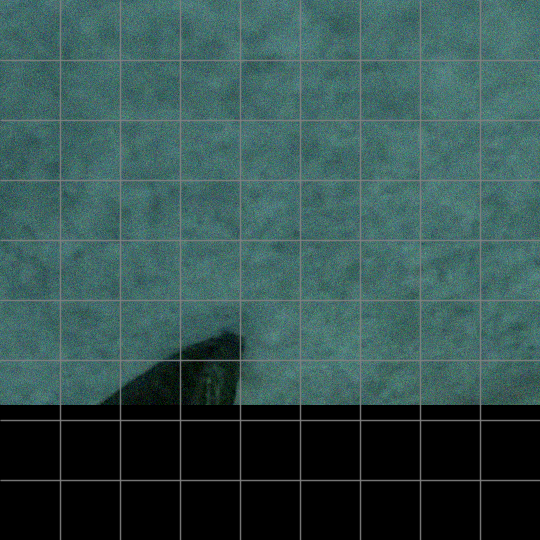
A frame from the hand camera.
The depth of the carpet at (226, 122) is 3.1 inches.
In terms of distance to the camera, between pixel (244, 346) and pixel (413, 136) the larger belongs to pixel (244, 346).
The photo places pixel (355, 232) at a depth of 3.6 inches.
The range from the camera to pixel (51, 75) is 2.9 inches.
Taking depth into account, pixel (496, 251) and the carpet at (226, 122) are 2.0 inches apart.
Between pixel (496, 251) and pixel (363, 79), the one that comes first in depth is pixel (363, 79).
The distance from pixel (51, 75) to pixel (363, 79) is 1.6 inches.
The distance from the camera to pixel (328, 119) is 3.1 inches.
